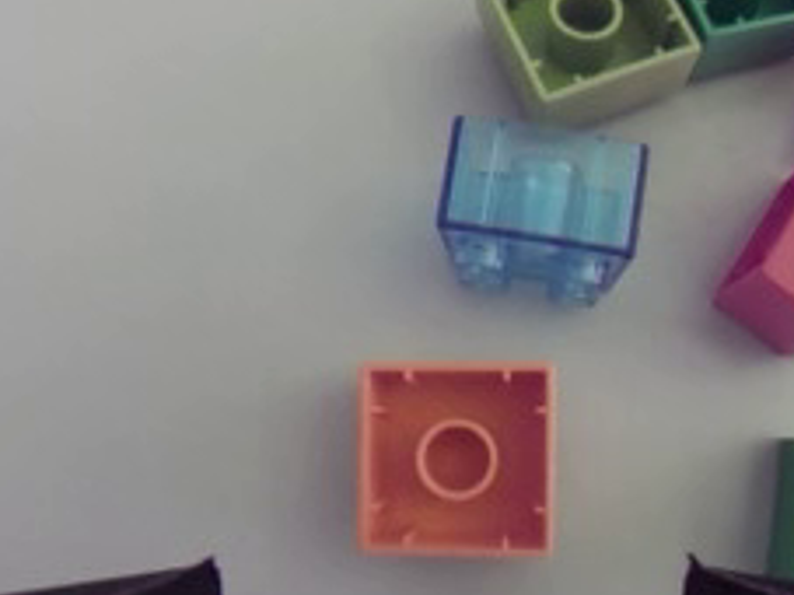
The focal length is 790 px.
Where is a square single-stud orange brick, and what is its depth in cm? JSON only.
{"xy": [456, 463], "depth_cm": 13.0}
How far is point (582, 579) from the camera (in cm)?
14.6
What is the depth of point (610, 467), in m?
0.147
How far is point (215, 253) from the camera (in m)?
0.156
